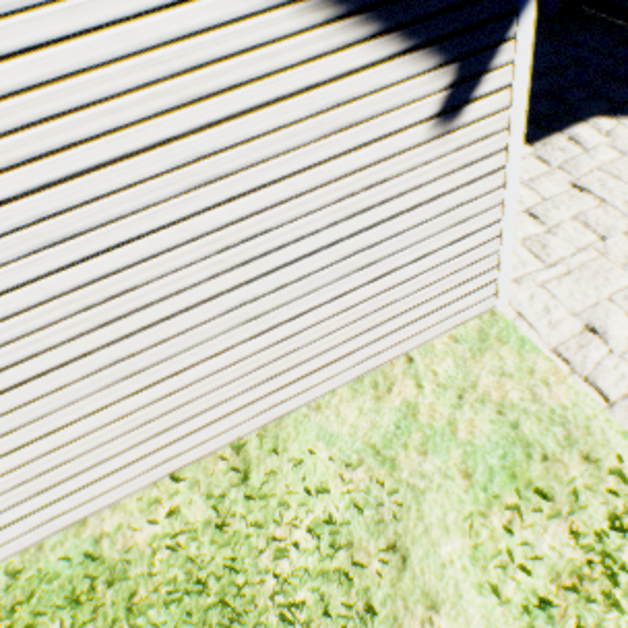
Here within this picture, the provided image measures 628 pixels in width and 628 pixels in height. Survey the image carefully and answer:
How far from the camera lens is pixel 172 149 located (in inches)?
135

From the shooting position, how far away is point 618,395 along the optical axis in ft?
16.8

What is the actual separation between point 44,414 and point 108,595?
1366mm

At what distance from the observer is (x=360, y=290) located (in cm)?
486

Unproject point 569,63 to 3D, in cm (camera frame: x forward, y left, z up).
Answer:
(851, -340, 337)

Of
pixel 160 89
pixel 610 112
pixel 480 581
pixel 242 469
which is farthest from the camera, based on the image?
pixel 610 112

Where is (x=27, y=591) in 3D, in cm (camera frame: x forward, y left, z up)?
(474, 195, -187)

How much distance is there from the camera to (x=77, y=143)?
3.17 meters

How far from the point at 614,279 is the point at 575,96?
10.5 ft

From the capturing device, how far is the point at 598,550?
14.3 ft

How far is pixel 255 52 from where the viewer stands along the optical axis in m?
3.28

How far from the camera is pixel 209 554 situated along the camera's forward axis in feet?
15.6

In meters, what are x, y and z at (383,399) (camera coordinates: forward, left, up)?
(5.39, -0.55, -0.66)

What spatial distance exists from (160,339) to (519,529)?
8.80 feet

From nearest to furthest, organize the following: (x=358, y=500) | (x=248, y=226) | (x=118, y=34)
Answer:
(x=118, y=34)
(x=248, y=226)
(x=358, y=500)

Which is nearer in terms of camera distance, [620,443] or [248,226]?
[248,226]

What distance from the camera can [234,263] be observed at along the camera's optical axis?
413cm

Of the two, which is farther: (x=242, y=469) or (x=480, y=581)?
(x=242, y=469)

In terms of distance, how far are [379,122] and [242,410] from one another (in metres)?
2.40

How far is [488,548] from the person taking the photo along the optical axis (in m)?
4.51

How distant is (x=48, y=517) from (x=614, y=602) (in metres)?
3.74

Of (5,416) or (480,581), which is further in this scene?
(480,581)

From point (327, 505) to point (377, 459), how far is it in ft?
1.63
